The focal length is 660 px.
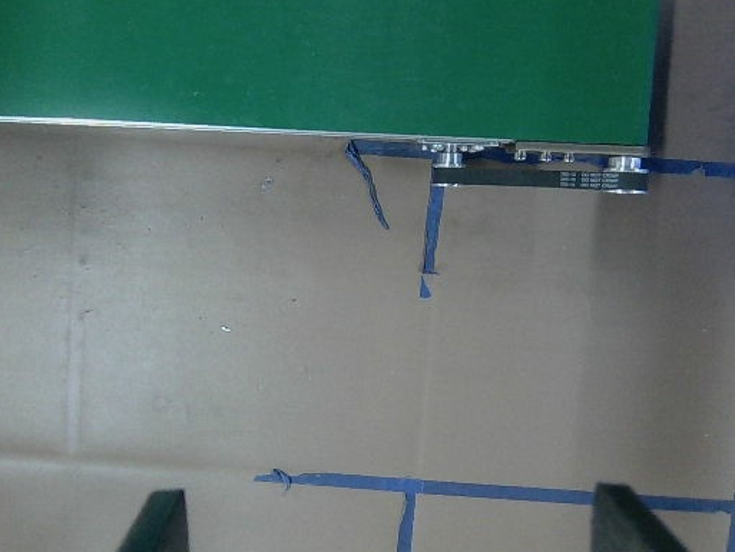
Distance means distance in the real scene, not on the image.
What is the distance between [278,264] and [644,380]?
0.890 feet

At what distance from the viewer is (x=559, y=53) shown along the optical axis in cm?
38.3

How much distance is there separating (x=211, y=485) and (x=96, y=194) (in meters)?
0.225

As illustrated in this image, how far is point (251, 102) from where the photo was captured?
38.2cm

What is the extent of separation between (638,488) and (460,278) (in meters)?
0.200

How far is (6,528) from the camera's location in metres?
0.485

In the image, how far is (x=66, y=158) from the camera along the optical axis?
0.453m

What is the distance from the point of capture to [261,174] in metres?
0.457

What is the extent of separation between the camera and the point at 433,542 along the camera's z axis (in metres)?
0.490

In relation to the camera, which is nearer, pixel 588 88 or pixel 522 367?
pixel 588 88

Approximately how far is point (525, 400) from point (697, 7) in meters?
0.293

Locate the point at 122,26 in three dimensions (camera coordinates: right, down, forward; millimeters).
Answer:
(-143, -145, 376)

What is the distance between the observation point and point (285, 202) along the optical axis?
459 millimetres

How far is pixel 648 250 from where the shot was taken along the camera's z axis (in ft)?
1.534

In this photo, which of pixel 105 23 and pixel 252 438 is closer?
pixel 105 23

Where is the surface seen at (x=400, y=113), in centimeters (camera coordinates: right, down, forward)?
(1.9, -9.4, 38.4)

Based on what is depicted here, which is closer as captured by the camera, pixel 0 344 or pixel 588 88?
pixel 588 88

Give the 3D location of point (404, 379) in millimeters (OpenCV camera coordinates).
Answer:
(26, 74, 476)

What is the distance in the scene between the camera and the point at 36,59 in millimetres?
378

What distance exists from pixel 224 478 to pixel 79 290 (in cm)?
17.1

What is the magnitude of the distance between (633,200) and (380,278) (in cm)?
18.3
